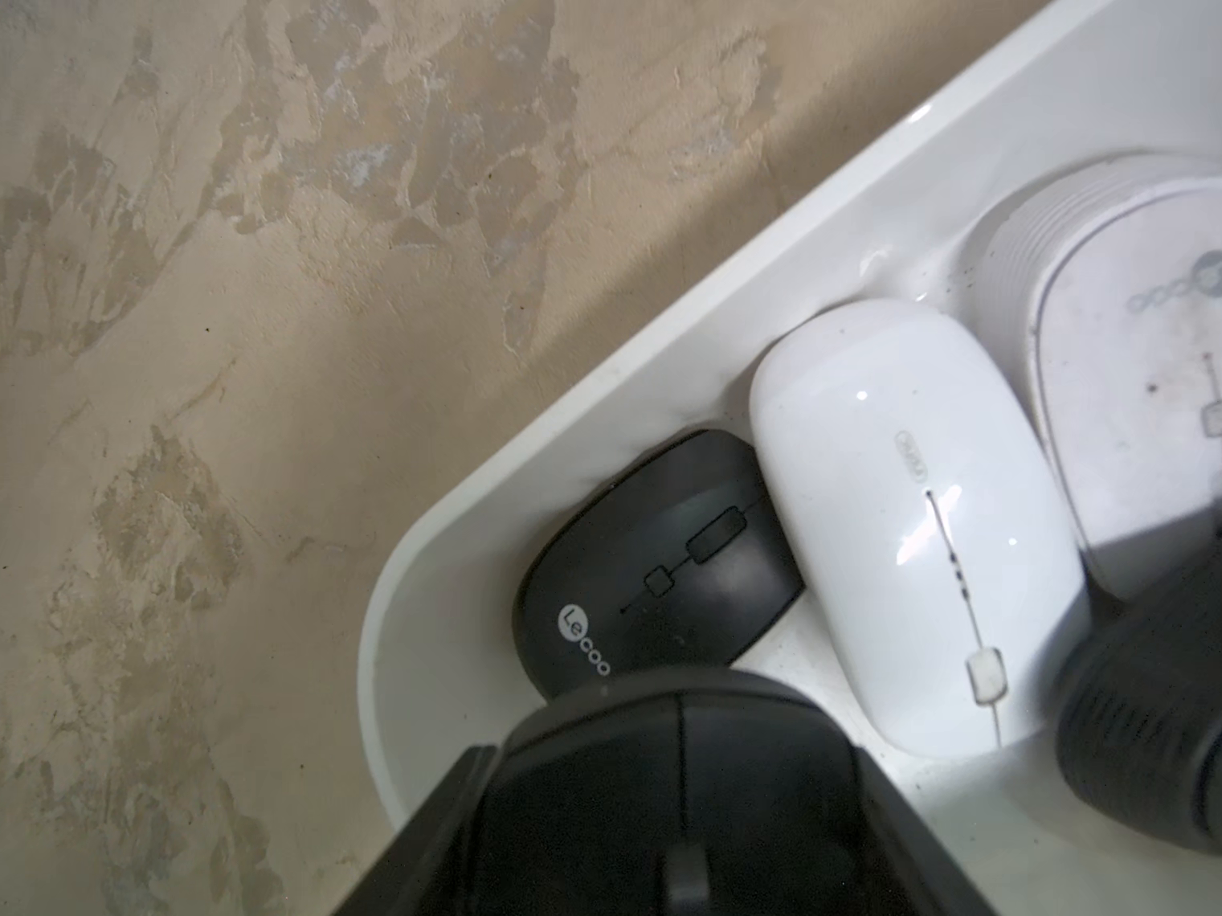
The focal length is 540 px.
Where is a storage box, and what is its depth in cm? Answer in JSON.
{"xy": [431, 543], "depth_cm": 11.8}
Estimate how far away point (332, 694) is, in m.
0.207
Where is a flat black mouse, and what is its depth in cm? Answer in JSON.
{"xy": [655, 559], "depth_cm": 14.1}
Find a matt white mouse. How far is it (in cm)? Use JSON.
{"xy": [1174, 350], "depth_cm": 10.9}
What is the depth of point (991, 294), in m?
0.130
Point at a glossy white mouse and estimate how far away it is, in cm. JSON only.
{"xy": [907, 517], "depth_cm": 11.3}
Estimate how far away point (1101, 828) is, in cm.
13.9
